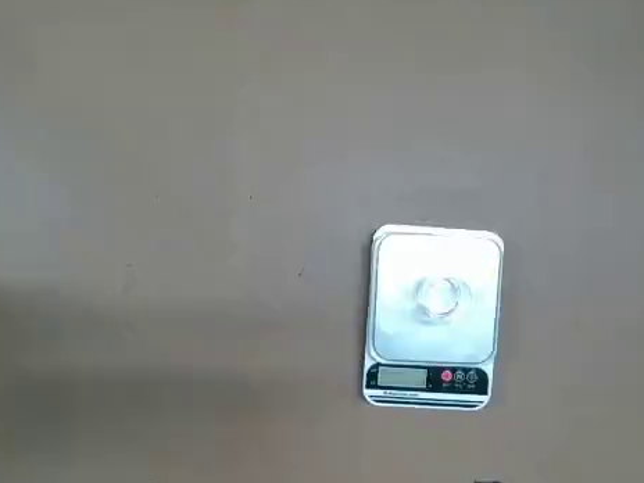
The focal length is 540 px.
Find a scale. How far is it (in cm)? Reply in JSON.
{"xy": [436, 278], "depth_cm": 58.3}
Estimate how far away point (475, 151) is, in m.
0.605
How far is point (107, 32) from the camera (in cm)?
57.7
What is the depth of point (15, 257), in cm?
59.2
